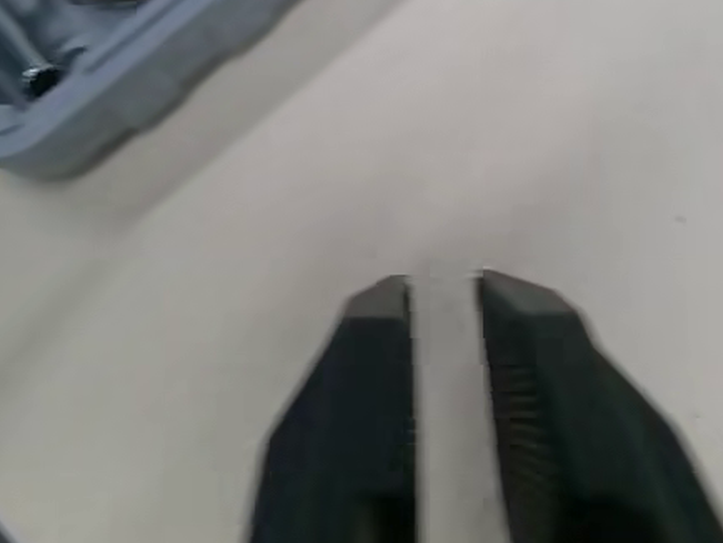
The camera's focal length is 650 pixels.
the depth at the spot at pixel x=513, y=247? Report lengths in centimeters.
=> 12.4 centimeters
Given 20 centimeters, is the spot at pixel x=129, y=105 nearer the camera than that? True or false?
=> true
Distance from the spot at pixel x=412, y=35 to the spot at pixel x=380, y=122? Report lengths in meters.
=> 0.021 meters
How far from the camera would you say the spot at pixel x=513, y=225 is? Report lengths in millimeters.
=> 125 millimeters
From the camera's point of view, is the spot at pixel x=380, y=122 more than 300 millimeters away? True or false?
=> false
